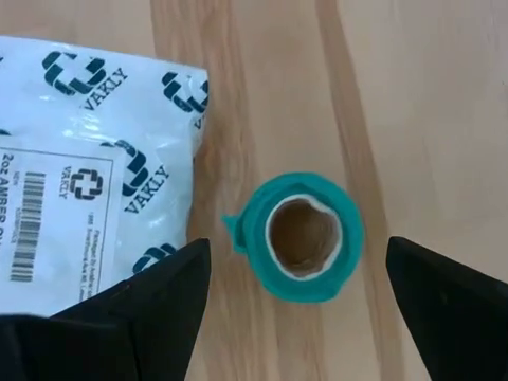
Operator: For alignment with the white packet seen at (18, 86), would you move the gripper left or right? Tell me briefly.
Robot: Left, judging by the image.
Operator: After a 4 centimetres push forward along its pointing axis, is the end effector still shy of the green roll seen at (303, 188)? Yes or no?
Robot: no
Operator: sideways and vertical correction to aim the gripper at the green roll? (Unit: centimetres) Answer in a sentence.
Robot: Move 0.2 centimetres right and 1.4 centimetres up to align with the green roll.
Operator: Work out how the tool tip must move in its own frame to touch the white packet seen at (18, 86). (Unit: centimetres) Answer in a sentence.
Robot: The fingertips will meet the white packet seen at (18, 86) after a gripper-frame move of 11.2 centimetres left, 4.9 centimetres up and 4.6 centimetres forward.
